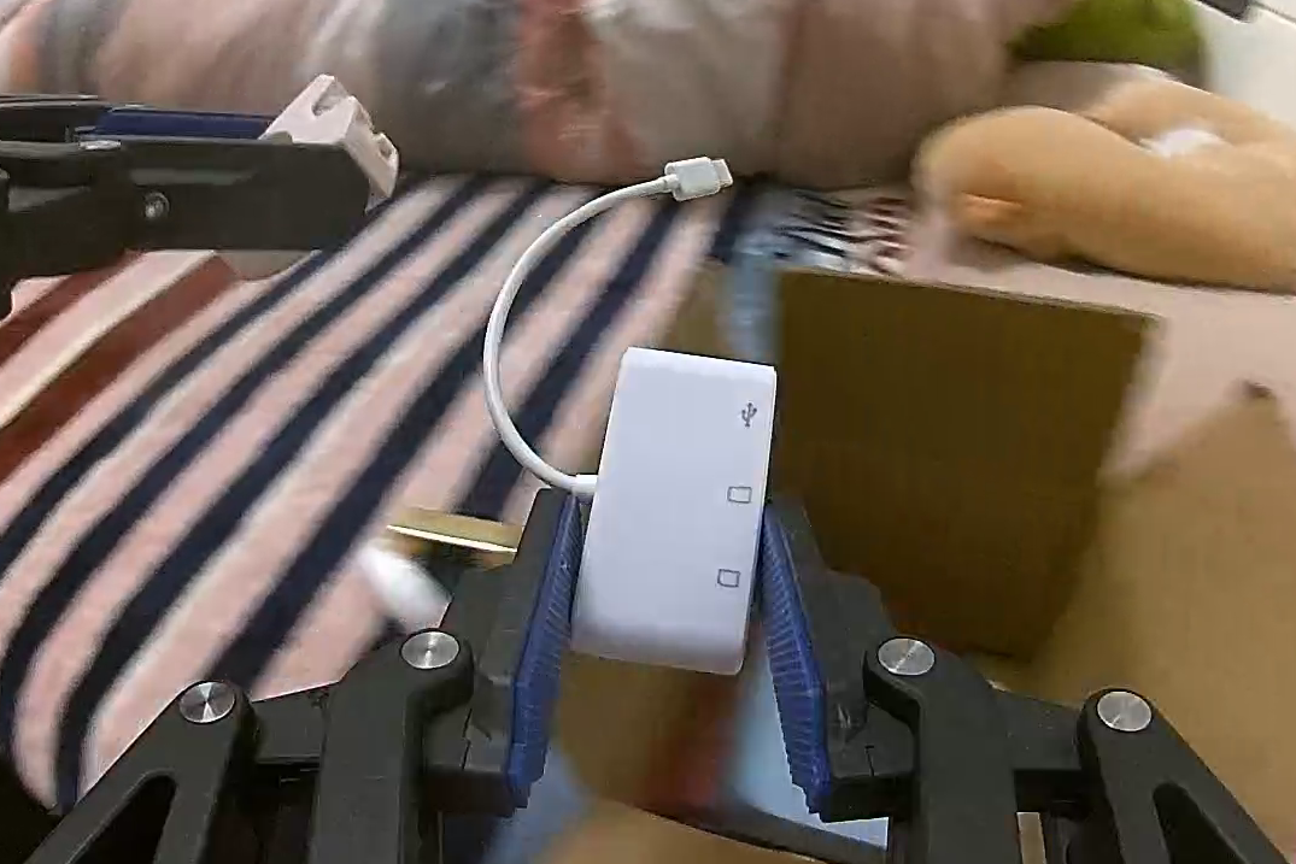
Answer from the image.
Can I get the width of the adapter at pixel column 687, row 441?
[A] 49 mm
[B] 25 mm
B
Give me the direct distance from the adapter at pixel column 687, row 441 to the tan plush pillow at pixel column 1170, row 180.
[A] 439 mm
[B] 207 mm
A
